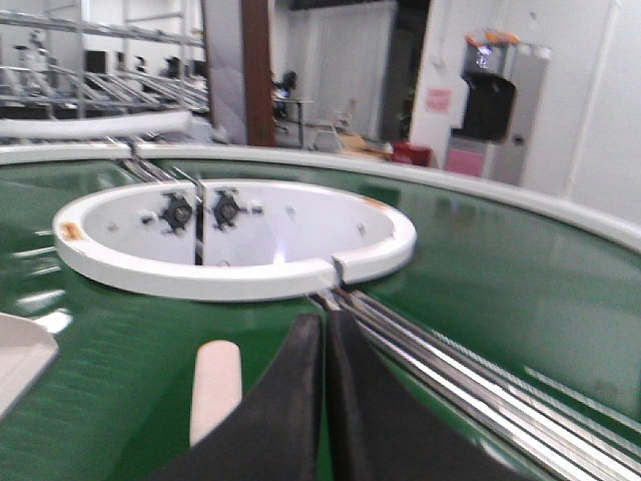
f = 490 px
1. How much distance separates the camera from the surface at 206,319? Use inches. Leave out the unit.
24
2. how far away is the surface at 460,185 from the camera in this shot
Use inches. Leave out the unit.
60
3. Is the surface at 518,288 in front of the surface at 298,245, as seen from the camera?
Yes.
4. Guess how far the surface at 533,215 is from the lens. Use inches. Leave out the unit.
51
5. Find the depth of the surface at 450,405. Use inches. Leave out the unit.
20
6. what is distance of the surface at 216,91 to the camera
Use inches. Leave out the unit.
92
